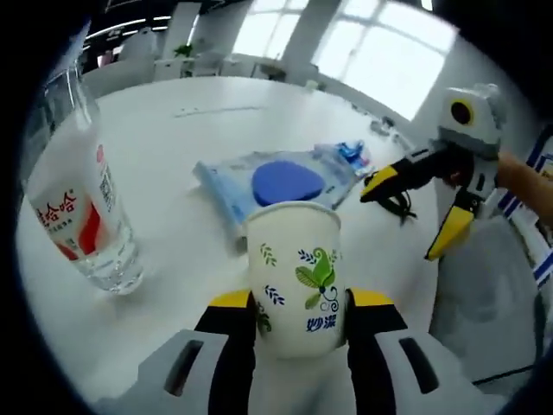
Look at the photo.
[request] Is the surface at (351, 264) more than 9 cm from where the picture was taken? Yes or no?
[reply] Yes.
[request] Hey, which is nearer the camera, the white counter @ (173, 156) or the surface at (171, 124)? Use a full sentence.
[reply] Between the white counter @ (173, 156) and the surface at (171, 124), the lens is nearest to the white counter @ (173, 156).
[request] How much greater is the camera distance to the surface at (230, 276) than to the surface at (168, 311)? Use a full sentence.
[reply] Relative to the camera, the surface at (230, 276) is deeper than the surface at (168, 311) by 4.0 cm.
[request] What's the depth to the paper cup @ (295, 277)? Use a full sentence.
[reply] From the lens, the paper cup @ (295, 277) is about 8.6 cm away.
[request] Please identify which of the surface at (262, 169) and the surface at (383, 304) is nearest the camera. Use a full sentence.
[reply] Out of the surface at (262, 169) and the surface at (383, 304), closest to the camera is the surface at (383, 304).
